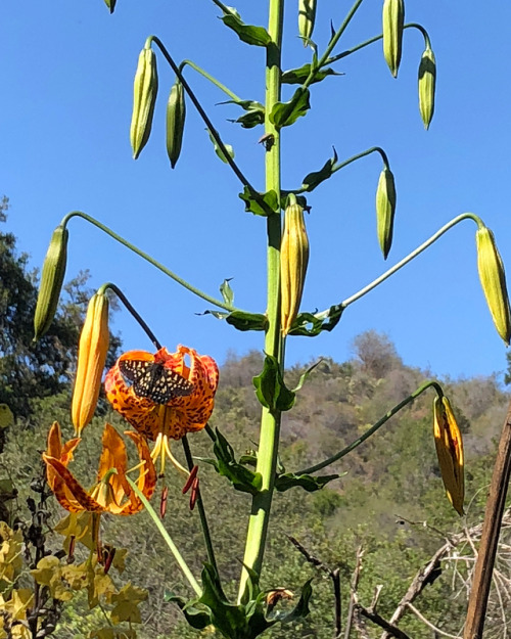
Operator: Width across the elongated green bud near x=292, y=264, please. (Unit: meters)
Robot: 0.016
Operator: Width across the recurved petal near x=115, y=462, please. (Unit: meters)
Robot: 0.018
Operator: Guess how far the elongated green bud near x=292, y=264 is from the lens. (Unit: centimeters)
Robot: 77.9
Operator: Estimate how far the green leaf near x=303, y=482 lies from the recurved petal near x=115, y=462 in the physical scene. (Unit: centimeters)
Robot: 12.9
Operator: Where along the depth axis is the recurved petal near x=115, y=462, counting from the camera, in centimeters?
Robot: 86.7
